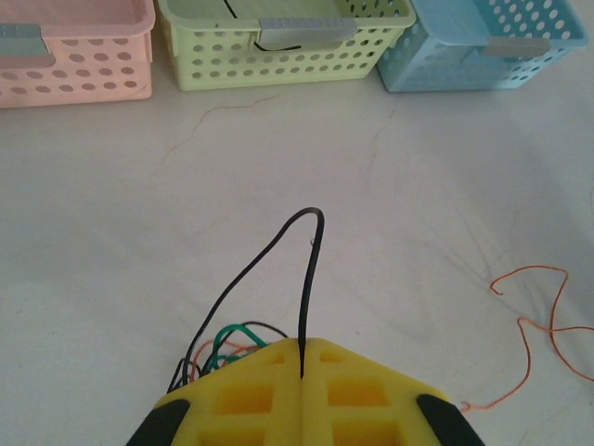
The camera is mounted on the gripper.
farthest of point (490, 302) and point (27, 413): point (490, 302)
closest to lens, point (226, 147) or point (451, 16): point (226, 147)
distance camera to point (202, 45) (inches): 11
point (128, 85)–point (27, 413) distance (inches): 9
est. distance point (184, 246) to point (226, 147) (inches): 4
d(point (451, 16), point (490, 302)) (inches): 14
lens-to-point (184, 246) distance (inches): 11
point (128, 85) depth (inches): 11
